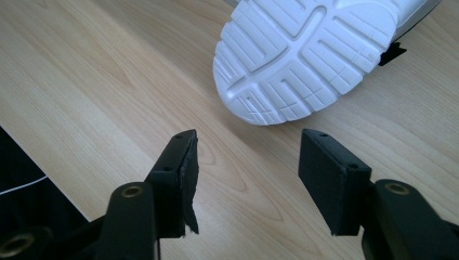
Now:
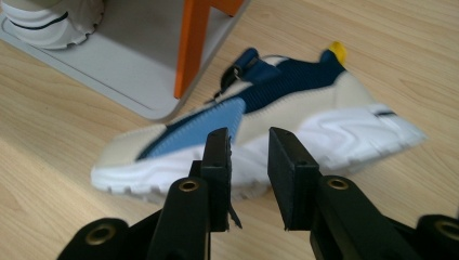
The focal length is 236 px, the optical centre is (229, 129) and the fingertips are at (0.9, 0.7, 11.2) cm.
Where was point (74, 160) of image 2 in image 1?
[177, 47]
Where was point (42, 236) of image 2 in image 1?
[147, 109]
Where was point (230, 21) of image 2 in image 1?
out of view
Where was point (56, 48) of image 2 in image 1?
out of view
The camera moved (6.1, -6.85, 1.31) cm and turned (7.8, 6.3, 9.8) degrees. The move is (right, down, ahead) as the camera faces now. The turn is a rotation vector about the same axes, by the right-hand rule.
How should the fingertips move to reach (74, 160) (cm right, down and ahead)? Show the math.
Match in image 1: (177, 47)
Lens distortion: small
Corrected for the turn = (177, 47) rotated by (-7.8, -6.3, -9.8) degrees = (141, 91)
Shift in y = 91 − 160 = -69 px
Pixels from centre = 91 − 129 = -38 px
Depth = (focal length × move down − pixels from centre × move ahead) ÷ shift = (236 × (-6.85) − (-38) × 1.31) ÷ (-69) = (-1616.6 − (-49.78)) ÷ (-69) = -1566.82 ÷ (-69) = 22.7 cm
Right of the camera = (x − centre x) × depth ÷ focal length = (74 − 229) × 22.7 ÷ 236 = -14.9 cm
Down from the camera = (y − centre y) × depth ÷ focal length = (160 − 129) × 22.7 ÷ 236 = 3.0 cm
From the fingertips = (right, down, depth) − fingertips = (-14.9, 3.0, 22.7) − (0.9, 0.7, 11.2) = (-15.8, 2.3, 11.5) cm
Between the fingers? no
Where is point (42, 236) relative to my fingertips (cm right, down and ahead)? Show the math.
Match in image 1: (147, 109)
Lens distortion: small
Corrected for the turn = (147, 109) rotated by (-7.8, -6.3, -9.8) degrees = (117, 158)
Shift in y = 158 − 236 = -78 px
Pixels from centre = 158 − 129 = 29 px
Depth = (focal length × move down − pixels from centre × move ahead) ÷ shift = (236 × (-6.85) − 29 × 1.31) ÷ (-78) = (-1616.6 − 37.99) ÷ (-78) = -1654.59 ÷ (-78) = 21.2 cm
Right of the camera = (x − centre x) × depth ÷ focal length = (42 − 229) × 21.2 ÷ 236 = -16.8 cm
Down from the camera = (y − centre y) × depth ÷ focal length = (236 − 129) × 21.2 ÷ 236 = 9.6 cm
From the fingertips = (right, down, depth) − fingertips = (-16.8, 9.6, 21.2) − (0.9, 0.7, 11.2) = (-17.7, 8.9, 10.0) cm
Between the fingers? no
